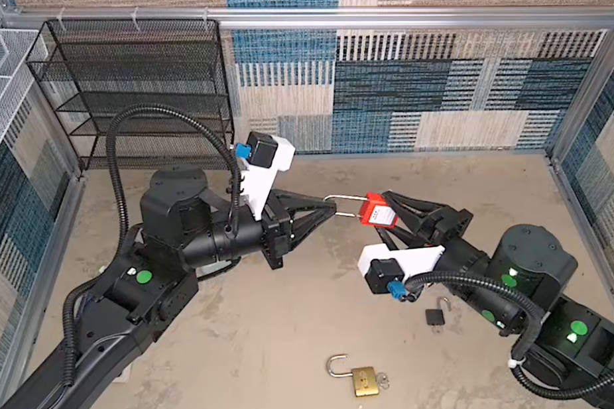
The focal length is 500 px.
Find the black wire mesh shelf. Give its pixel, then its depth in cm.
(91, 67), 106.2 cm
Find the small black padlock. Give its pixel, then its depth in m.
(438, 315), 0.953 m
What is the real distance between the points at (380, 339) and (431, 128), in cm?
56.2
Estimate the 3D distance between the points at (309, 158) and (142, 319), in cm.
83.6
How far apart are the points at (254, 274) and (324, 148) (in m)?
0.399
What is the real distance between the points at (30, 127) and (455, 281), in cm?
95.3
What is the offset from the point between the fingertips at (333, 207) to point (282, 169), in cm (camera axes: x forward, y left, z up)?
-7.0, 6.1, 4.3
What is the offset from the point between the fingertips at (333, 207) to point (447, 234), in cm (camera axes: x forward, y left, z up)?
-6.7, -12.3, -2.9
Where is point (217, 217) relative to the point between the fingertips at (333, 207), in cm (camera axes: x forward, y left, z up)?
-4.6, 13.7, -1.1
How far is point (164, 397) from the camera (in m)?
0.864
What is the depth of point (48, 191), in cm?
115.1
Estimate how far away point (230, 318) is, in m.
0.959
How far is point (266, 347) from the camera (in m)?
0.924
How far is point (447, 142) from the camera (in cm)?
126.9
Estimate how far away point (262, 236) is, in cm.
57.6
